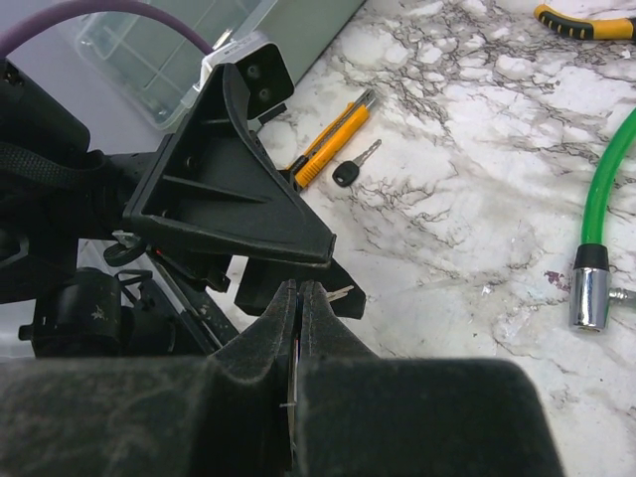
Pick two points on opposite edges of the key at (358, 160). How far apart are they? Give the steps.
True size: about 6.4 cm
Edges: (336, 183), (379, 139)
Size in pixels = sqrt((379 - 336)^2 + (183 - 139)^2) = 62 px
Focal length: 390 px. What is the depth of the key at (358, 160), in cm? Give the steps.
Distance = focal length * true size / size in pixels = 390 * 6.4 / 62 = 40.3 cm
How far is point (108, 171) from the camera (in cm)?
22.4
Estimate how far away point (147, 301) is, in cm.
48.2
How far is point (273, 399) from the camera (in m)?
0.058
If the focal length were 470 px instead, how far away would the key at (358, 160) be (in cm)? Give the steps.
Distance = focal length * true size / size in pixels = 470 * 6.4 / 62 = 48.5 cm
